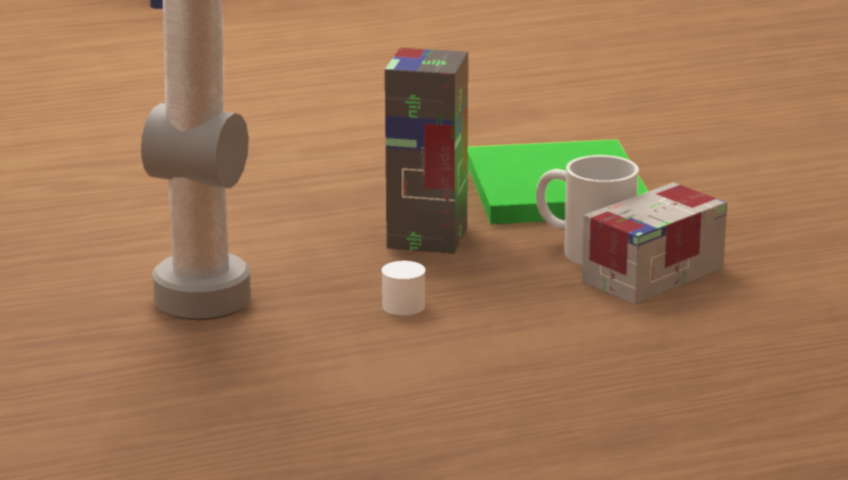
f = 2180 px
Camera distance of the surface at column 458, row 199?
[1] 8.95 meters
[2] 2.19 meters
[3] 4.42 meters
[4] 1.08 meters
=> [2]
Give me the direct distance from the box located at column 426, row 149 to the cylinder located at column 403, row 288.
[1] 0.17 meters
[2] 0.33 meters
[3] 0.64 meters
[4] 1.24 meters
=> [1]
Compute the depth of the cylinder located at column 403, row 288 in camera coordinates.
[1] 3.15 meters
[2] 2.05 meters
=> [2]
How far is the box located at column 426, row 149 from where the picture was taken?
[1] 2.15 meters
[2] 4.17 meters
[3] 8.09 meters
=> [1]
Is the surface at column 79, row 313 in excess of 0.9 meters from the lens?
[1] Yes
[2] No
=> [1]
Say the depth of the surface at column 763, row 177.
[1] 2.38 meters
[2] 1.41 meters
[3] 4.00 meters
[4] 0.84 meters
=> [1]
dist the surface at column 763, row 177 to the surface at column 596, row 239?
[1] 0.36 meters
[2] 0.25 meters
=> [1]
